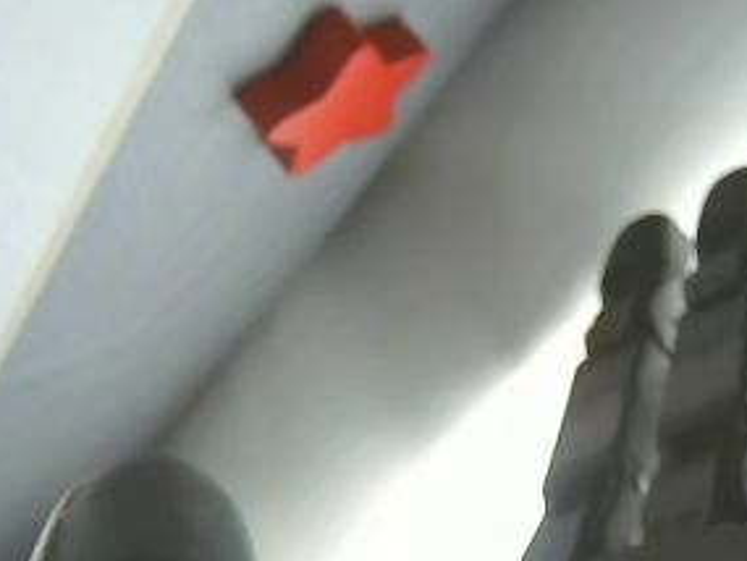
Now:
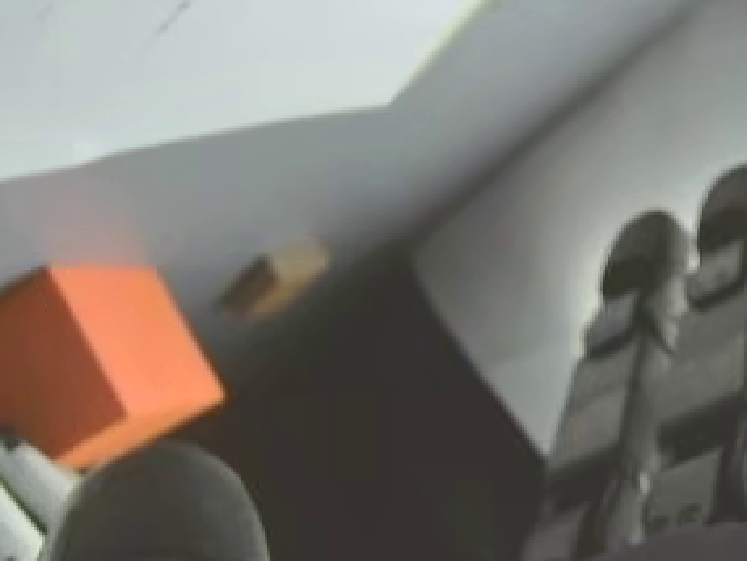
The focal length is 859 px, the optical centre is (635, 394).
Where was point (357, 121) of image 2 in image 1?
out of view
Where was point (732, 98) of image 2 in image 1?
[329, 376]
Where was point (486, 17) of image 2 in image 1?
[0, 402]
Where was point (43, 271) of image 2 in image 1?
out of view
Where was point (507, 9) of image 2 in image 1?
[22, 389]
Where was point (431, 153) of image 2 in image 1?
[33, 486]
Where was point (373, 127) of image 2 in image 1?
out of view
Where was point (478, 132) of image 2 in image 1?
[83, 453]
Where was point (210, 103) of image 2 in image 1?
out of view
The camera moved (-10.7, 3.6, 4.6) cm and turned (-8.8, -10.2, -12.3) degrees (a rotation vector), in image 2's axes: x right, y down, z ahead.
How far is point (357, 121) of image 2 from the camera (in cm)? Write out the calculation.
Same point in image 1: out of view, so can't triangulate
Depth ≈ 30.9 cm
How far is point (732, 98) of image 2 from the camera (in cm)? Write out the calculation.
Same point in image 1: (329, 376)
Lens distortion: small
Corrected for the turn = (329, 376) rotated by (8.8, 10.2, 12.3) degrees = (512, 199)
Disparity in x = 512 − 732 = -220 px
Pixels from centre = 512 − 635 = -123 px
Depth = (focal length × move right − pixels from centre × move ahead) / disparity = (859 × (-10.7) − (-123) × 4.6) / (-220) = (-9191.3 − (-565.8)) / (-220) = -8625.5 / (-220) = 39.2 cm
